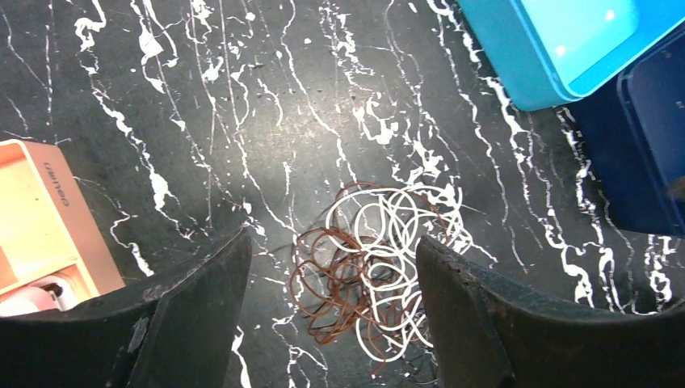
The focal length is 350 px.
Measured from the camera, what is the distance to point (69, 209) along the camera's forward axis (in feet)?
0.76

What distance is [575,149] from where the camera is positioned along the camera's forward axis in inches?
14.21

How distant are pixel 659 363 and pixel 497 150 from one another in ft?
1.07

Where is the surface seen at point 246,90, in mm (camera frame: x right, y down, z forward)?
(-72, -86, 281)

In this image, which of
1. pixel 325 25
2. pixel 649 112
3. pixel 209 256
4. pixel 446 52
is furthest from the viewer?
pixel 649 112

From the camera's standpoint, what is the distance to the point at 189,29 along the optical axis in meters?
0.27

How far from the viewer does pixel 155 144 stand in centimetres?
26.8

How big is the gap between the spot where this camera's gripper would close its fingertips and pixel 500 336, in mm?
85

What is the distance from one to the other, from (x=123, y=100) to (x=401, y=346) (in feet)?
0.99

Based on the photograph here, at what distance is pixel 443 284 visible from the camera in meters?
0.11

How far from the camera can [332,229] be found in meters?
0.30

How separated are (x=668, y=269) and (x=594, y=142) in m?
0.19

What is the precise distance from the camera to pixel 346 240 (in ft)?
0.97

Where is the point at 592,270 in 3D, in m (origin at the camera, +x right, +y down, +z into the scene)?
(0.279, 0.080, 0.376)

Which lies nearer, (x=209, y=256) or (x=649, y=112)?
(x=209, y=256)

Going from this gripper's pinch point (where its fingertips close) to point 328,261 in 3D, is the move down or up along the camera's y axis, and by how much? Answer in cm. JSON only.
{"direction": "down", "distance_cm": 3.8}

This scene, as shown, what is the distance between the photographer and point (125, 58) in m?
0.26

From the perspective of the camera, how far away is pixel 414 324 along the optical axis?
323 mm

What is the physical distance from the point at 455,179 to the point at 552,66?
12.0cm

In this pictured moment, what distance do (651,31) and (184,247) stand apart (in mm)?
473

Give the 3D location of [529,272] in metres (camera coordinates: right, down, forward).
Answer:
(0.199, 0.077, 0.357)

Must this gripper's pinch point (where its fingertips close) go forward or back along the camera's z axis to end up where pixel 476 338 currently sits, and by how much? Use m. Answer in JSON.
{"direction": "back", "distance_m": 0.063}

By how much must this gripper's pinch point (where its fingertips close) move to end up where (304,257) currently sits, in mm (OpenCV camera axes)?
(-25, 34, 151)

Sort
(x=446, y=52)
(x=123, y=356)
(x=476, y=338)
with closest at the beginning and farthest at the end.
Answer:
(x=123, y=356)
(x=476, y=338)
(x=446, y=52)

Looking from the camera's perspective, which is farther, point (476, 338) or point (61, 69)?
point (61, 69)

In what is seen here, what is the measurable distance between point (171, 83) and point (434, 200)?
0.24 m

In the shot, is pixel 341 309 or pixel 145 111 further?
pixel 341 309
